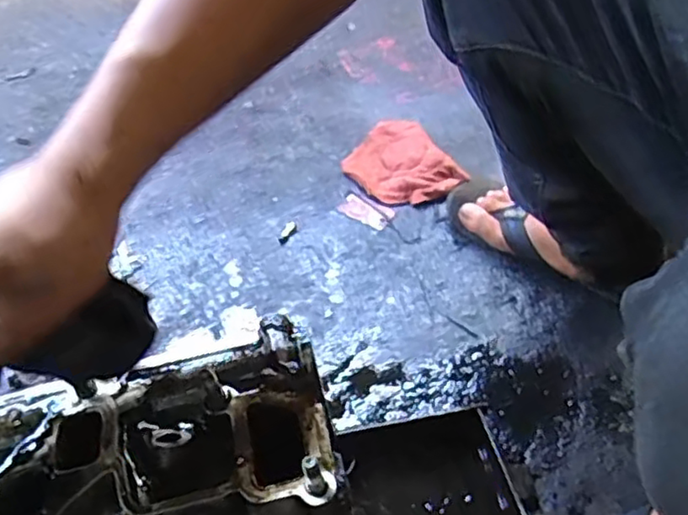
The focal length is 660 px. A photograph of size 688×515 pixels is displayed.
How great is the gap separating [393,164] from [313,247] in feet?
0.577

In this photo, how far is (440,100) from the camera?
1022mm

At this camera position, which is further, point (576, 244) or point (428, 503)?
point (576, 244)

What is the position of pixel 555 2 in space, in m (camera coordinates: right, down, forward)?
(0.138, -0.166, 0.432)

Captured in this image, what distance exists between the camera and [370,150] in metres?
0.939

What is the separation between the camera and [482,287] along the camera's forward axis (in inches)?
30.34

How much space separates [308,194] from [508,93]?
1.340 feet

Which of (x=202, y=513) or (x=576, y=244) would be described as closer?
(x=202, y=513)

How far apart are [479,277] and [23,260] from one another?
57.9cm

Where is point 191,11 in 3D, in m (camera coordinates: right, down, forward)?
(-0.069, -0.111, 0.301)

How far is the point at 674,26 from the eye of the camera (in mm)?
412

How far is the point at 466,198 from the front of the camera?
846 mm

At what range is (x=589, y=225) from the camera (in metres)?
0.640

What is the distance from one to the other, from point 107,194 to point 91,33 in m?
1.040

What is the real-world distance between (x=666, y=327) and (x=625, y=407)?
1.535 feet

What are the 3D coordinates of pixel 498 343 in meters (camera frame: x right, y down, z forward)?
(0.167, 0.093, 0.715)

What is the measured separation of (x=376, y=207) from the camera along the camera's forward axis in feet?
2.831

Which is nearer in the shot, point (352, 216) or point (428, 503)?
point (428, 503)

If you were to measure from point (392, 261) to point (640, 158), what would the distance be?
366 mm

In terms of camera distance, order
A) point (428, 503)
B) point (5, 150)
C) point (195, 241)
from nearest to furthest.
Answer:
point (428, 503)
point (195, 241)
point (5, 150)

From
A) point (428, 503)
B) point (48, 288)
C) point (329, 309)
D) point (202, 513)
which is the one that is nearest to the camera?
point (48, 288)

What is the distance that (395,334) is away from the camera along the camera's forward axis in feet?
2.392

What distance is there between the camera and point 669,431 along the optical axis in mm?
229
